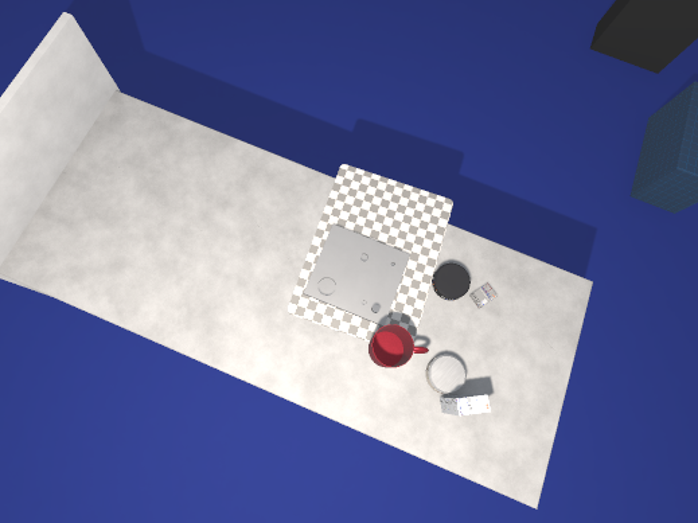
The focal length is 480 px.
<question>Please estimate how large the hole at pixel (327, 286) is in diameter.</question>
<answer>0.044 m</answer>
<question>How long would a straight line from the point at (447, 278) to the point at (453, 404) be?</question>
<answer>0.284 m</answer>
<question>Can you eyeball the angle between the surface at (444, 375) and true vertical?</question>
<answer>90°</answer>
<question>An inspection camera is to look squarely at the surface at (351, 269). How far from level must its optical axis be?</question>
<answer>90°</answer>
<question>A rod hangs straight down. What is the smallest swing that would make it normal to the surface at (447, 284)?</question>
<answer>1°</answer>
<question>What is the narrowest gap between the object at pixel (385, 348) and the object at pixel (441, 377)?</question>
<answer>0.027 m</answer>
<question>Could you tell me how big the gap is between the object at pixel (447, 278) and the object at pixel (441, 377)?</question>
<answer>0.127 m</answer>
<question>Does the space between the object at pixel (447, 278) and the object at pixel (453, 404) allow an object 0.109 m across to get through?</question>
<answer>yes</answer>
